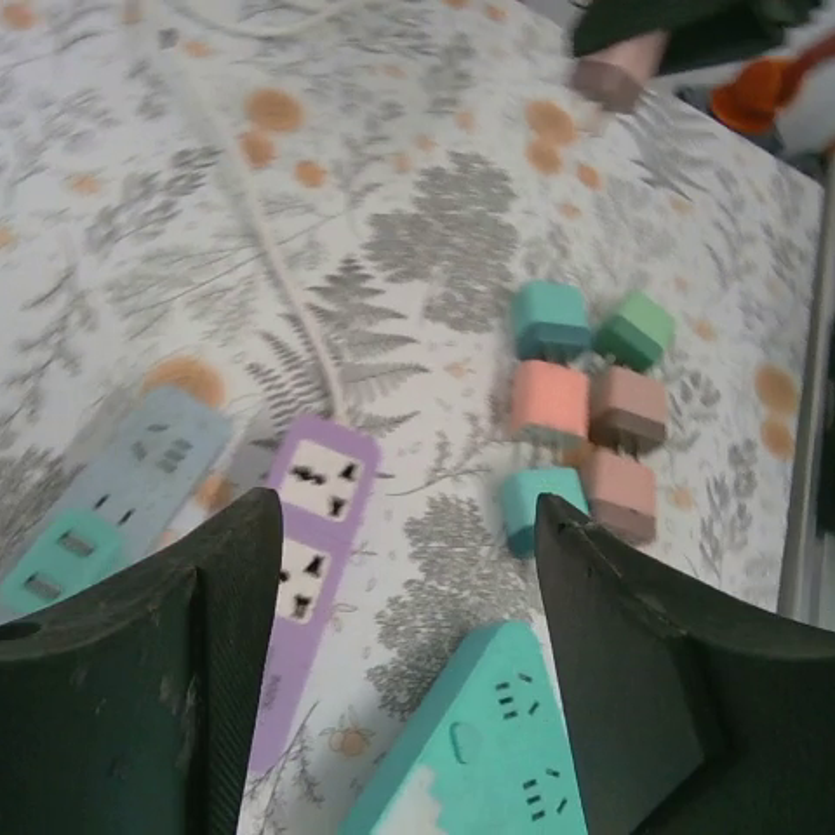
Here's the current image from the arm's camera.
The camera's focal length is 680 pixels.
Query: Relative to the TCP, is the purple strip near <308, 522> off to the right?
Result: No
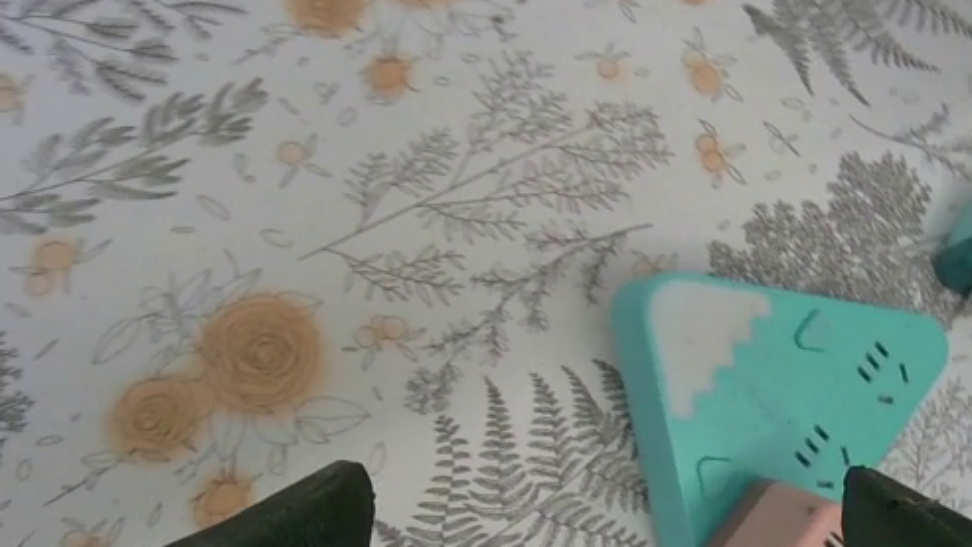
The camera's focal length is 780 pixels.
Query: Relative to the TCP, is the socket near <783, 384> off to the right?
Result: Yes
